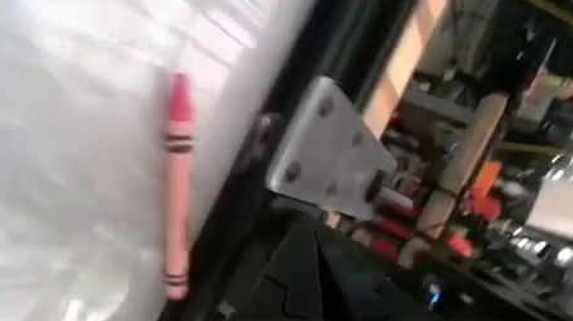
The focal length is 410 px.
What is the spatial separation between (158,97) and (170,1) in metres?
0.027

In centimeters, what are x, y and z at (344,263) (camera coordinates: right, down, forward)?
(1.1, 2.0, 8.1)

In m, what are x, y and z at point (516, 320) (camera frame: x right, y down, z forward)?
(0.066, 0.046, 0.117)

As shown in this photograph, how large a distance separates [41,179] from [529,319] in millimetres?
146

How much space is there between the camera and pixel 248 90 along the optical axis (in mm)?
161

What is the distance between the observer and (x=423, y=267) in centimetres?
13.7

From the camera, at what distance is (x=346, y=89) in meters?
0.222

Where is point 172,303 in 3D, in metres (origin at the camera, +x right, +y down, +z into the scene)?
(-0.048, 0.060, 0.169)

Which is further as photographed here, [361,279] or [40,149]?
[40,149]

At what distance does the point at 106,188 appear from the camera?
0.120 meters

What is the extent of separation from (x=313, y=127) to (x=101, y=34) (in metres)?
0.096

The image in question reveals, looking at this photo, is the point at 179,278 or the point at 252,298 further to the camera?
the point at 179,278

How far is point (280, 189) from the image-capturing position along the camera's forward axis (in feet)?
0.568

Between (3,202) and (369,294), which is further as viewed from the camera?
(3,202)

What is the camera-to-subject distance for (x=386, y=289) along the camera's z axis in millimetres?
70

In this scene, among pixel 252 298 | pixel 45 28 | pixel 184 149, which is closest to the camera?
pixel 252 298

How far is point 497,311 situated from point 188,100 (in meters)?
0.112

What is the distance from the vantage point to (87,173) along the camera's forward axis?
0.367ft

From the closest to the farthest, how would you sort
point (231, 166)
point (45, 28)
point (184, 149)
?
point (45, 28) < point (184, 149) < point (231, 166)

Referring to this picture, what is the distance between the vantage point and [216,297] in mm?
157

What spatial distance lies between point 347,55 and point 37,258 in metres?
0.143

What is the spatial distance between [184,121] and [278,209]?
7.3 centimetres

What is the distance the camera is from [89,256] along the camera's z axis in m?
0.124
